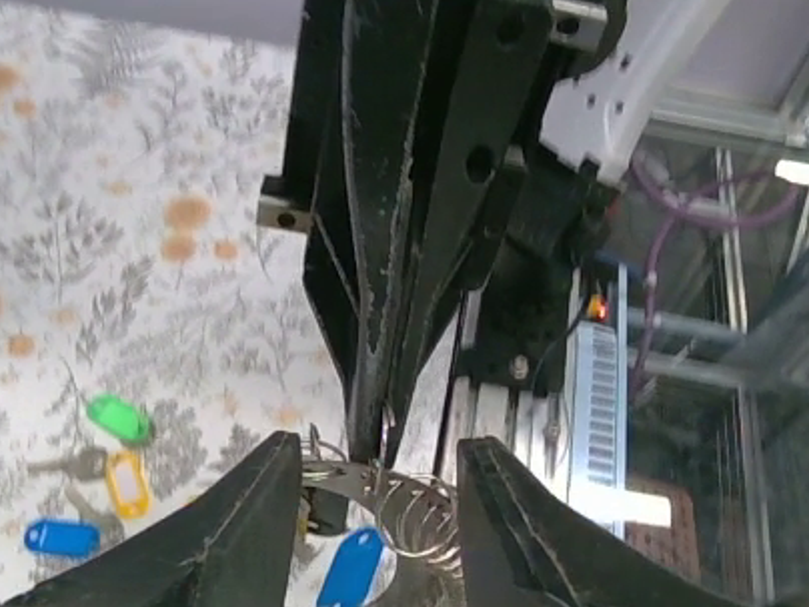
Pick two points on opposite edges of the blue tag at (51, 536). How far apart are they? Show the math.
True span: about 4.8 cm
Endpoints: (25, 533), (98, 543)
Span in the image = sqrt((98 - 25)^2 + (543 - 533)^2) = 74 px
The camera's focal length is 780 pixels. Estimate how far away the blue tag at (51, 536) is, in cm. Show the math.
Depth = focal length * true span / span in the image = 780 * 4.8 / 74 = 50.6 cm
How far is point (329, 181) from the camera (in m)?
0.23
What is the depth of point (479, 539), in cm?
11.7
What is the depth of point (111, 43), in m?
0.79
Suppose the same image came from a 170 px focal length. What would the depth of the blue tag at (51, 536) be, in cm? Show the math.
Depth = focal length * true span / span in the image = 170 * 4.8 / 74 = 11.0 cm
